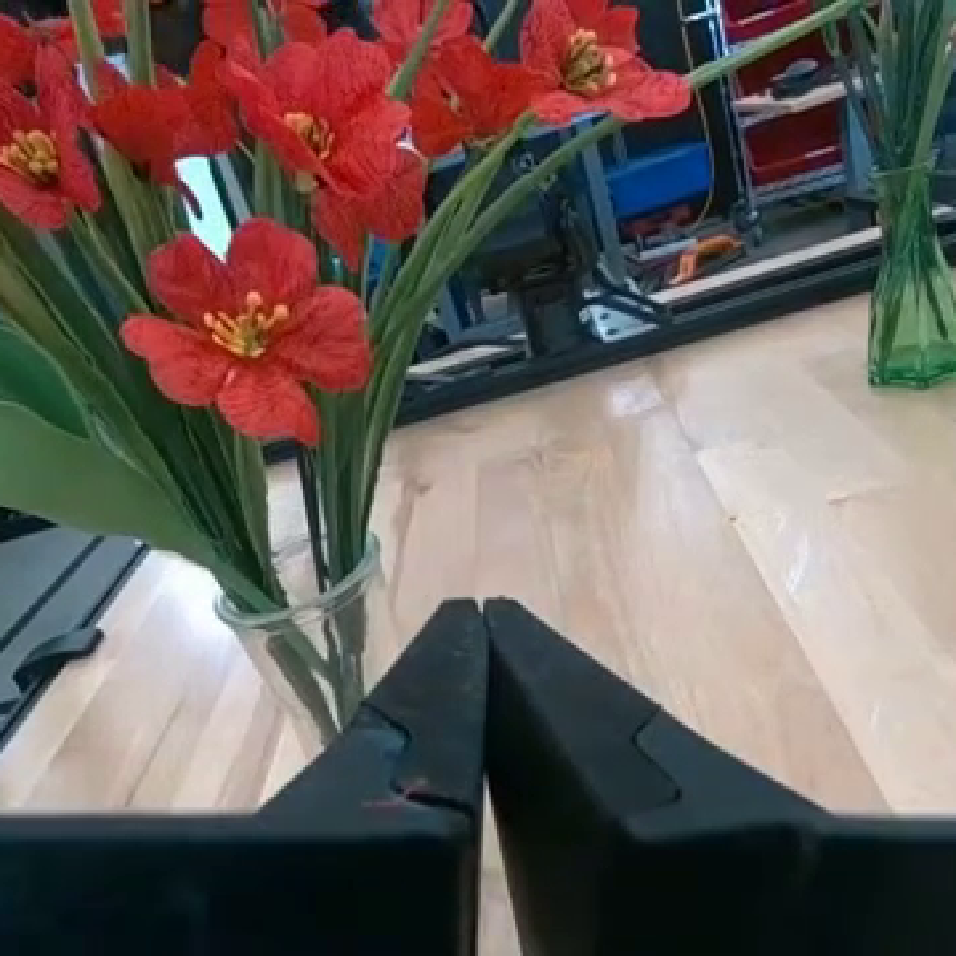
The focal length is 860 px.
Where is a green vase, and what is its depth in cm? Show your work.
Position in the image: (922, 343)
Edges: (924, 168), (924, 386)
Size in the image = 386 - 168 = 218 px
True size ≈ 12.4 cm
Depth = focal length * true size / size in the image = 860 * 12.4 / 218 = 48.9 cm
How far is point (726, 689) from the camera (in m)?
0.339
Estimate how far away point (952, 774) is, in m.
0.270
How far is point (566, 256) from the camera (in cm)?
69.9
